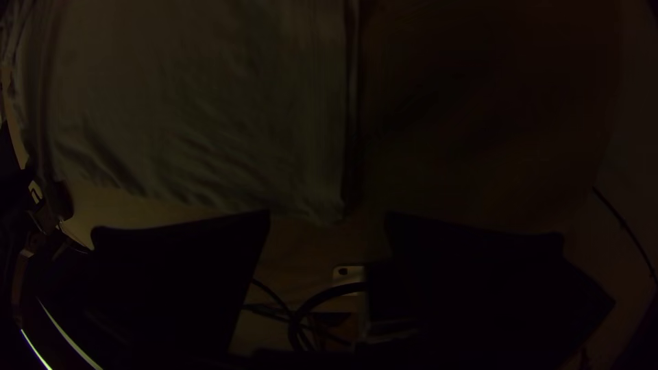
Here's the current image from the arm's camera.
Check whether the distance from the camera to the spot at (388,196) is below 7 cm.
no
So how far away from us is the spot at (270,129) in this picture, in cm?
~13 cm
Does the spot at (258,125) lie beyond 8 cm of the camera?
yes
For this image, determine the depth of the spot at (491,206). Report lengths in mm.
~151 mm
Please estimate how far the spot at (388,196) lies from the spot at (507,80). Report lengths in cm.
~11 cm
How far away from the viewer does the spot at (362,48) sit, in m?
~0.10 m
